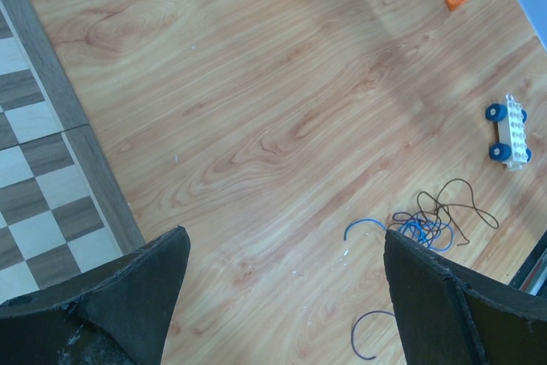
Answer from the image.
Only counting the approach direction, the checkerboard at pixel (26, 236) is forward of the fingertip plane by 6.6 cm.
Relative to the jaws, the side-to-side position of the checkerboard is 20.6 cm left.
